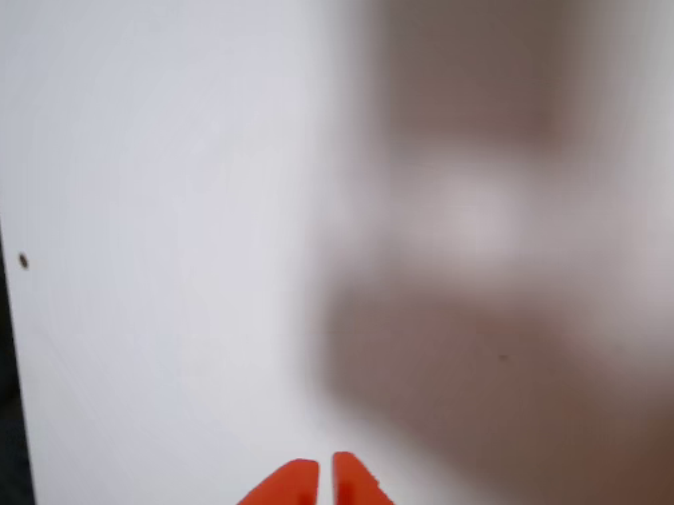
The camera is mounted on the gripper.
<question>checking depth order, the point at 52,60 or the point at 31,247 nearer the camera? Format: JSON</question>
<answer>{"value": "point at 52,60"}</answer>
<question>Which one is deeper in the image, the point at 468,71 or the point at 381,444? Format: JSON</question>
<answer>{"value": "point at 381,444"}</answer>
<question>Estimate, in the real 3D scene, the distance from the point at 468,71 to the point at 499,397. [cm] Format: JSON</question>
<answer>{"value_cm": 8.4}</answer>
